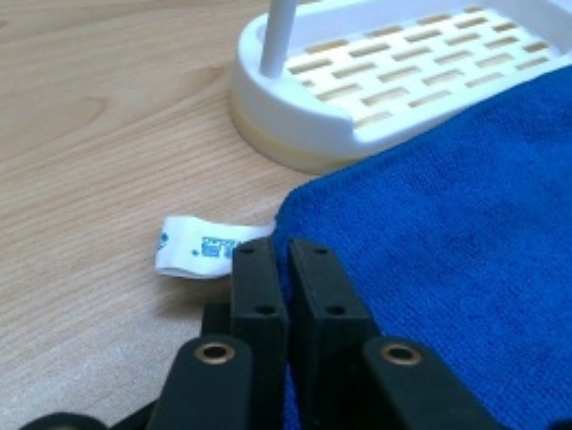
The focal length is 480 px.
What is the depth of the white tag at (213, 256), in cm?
12.7
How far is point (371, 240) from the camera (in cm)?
14.8
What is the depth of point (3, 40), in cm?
19.1
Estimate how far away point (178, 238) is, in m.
0.130
